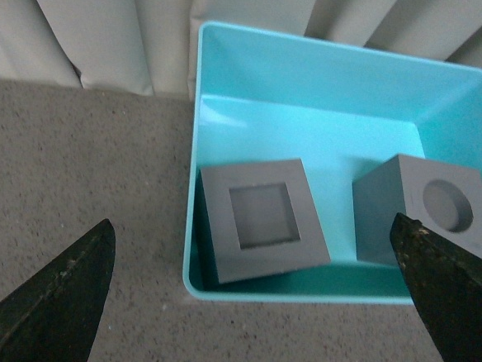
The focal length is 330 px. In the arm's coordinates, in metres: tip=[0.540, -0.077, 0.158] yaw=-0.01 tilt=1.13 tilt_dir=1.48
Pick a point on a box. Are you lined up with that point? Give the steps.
Box: at (261, 230)
Going straight down, the gripper lands at: (176, 333)
Gap right in the picture ≈ 0.053 m
Gap up in the picture ≈ 0.067 m
Picture right, in the arm's axes = (cos(yaw), sin(yaw)) = (cos(-0.01), sin(-0.01)) = (1.000, -0.010)
Picture up, in the arm's axes = (-sin(yaw), cos(yaw)) = (0.010, 1.000)
Move = gap right × picture right + gap up × picture up = 0.053 × (1.000, -0.010) + 0.067 × (0.010, 1.000) = (0.054, 0.066) m
New position = tip + move = (0.540, -0.077) + (0.054, 0.066) = (0.594, -0.011) m
Length of the move = √(0.054² + 0.066²) = 0.085 m
Lined up (within 0.02 m)? 0.085 ≥ 0.02, so no
